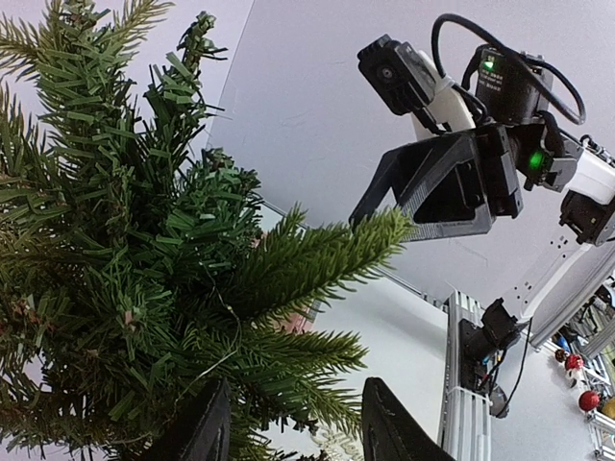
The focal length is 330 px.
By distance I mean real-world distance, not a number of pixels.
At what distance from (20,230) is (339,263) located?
0.121m

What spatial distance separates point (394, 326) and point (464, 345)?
0.172 metres

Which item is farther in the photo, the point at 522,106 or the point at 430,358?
the point at 430,358

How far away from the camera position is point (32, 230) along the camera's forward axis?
8.8 centimetres

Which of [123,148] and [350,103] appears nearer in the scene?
[123,148]

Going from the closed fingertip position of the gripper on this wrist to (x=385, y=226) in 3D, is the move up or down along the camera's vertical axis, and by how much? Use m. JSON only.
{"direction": "up", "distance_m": 0.052}

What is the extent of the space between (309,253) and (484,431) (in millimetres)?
576

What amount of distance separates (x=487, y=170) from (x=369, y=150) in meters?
0.530

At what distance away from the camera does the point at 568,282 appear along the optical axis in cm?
63.3

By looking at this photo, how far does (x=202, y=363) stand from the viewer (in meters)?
0.111

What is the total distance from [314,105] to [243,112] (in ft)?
0.603

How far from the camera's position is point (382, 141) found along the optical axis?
67.4cm

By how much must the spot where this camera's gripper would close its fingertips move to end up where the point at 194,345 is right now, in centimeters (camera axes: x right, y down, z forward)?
(-3.9, -0.7, 2.1)

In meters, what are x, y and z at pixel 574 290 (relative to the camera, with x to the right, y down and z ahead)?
(0.720, 0.171, 0.632)

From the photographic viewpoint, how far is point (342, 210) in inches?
30.48

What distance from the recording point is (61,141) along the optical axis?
3.66 inches

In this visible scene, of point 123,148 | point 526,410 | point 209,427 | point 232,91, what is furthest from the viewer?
point 232,91

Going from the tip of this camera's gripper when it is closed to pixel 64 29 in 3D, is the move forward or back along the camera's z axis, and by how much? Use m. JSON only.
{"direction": "back", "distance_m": 0.019}

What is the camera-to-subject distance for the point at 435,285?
0.773 meters

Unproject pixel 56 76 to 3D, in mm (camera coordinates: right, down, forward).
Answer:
(-81, -50, 80)

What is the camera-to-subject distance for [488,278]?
28.05 inches

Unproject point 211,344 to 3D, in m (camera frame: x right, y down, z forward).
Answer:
(-0.034, 0.046, 0.119)

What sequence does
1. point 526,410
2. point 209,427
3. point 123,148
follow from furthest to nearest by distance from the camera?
point 526,410 → point 123,148 → point 209,427

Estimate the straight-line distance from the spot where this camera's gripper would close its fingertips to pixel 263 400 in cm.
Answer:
3.3

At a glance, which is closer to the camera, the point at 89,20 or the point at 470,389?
the point at 89,20

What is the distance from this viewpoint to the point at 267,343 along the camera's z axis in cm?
13.2

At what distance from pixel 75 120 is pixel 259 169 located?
0.726 m
